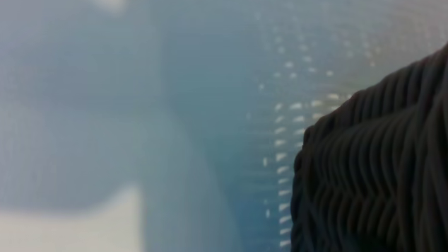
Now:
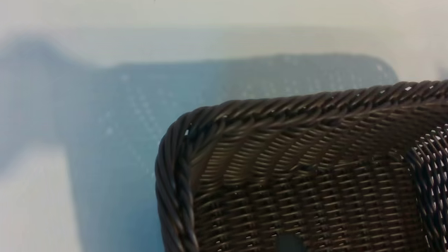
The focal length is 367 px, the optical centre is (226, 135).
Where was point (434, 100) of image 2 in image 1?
out of view
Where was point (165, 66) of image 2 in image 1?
out of view
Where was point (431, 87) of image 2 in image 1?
out of view
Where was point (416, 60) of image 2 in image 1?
out of view
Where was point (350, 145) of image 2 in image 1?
out of view
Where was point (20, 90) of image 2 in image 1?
out of view
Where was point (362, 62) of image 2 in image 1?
out of view
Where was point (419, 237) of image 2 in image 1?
out of view
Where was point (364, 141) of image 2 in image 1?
out of view
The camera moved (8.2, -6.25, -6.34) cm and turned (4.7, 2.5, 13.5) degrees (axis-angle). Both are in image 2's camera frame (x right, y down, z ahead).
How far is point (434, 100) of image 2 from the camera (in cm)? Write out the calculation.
Match in image 1: out of view, so can't triangulate
Depth by eye ≈ 30.4 cm
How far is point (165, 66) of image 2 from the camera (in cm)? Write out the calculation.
Match in image 1: out of view, so can't triangulate
Depth by eye ≈ 34.7 cm
